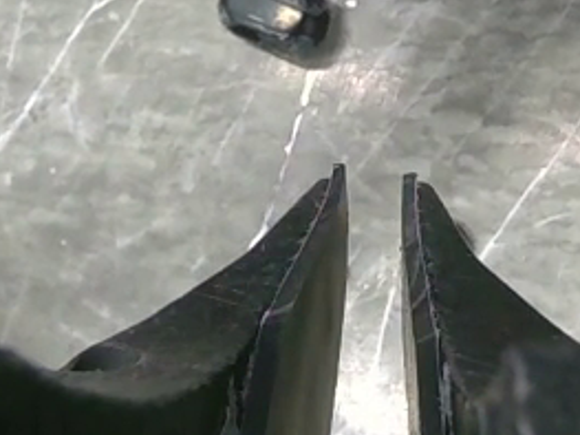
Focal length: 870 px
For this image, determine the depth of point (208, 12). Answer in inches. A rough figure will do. approximately 20 in
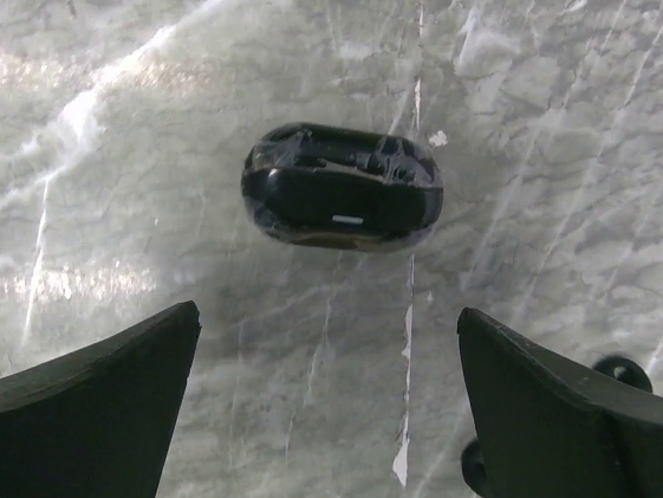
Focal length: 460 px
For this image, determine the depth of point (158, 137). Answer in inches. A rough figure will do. approximately 6 in
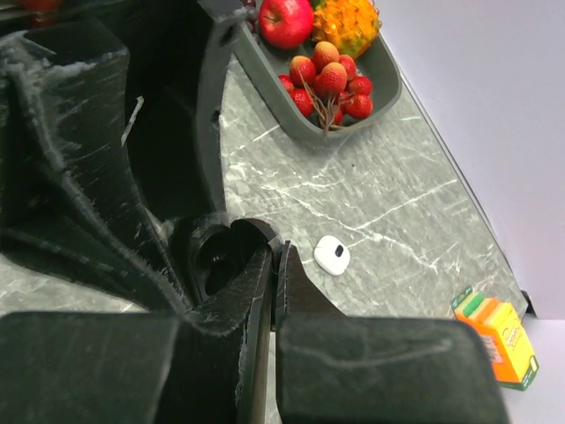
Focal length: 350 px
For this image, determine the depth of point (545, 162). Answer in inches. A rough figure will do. approximately 24 in
